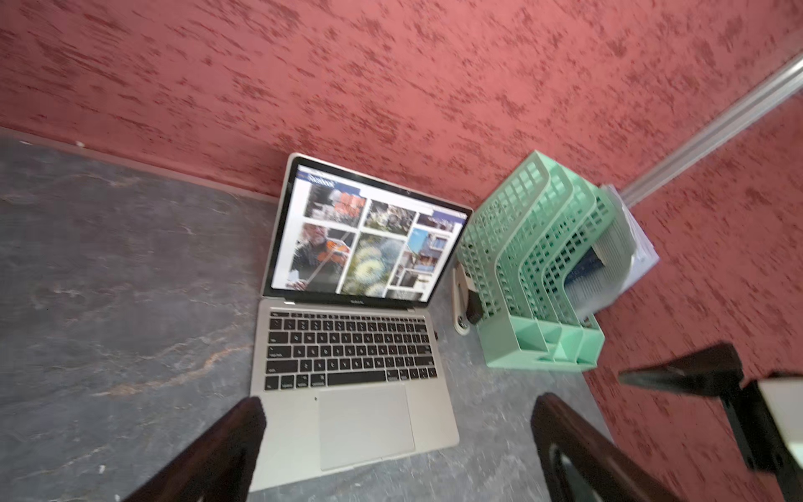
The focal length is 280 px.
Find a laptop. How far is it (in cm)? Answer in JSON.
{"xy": [349, 382], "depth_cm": 41.2}
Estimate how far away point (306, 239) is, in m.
0.40
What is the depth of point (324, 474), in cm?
33.9
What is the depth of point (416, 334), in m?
0.52
